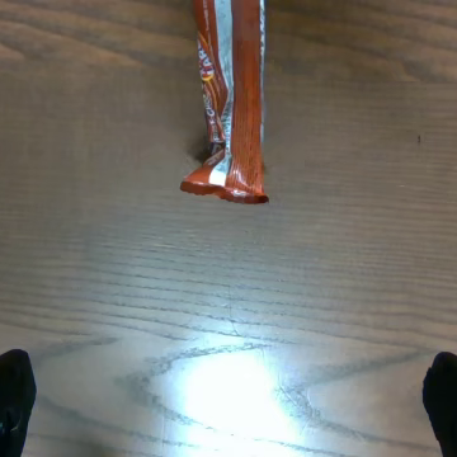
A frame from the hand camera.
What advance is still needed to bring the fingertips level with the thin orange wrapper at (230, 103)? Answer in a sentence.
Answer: The along-axis distance from the fingertips to the thin orange wrapper at (230, 103) works out to 163 mm.
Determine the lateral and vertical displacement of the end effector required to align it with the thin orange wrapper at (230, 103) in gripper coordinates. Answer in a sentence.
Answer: The sideways and vertical offset from the gripper's axis to the thin orange wrapper at (230, 103) is 2 mm to the right and 35 mm up.
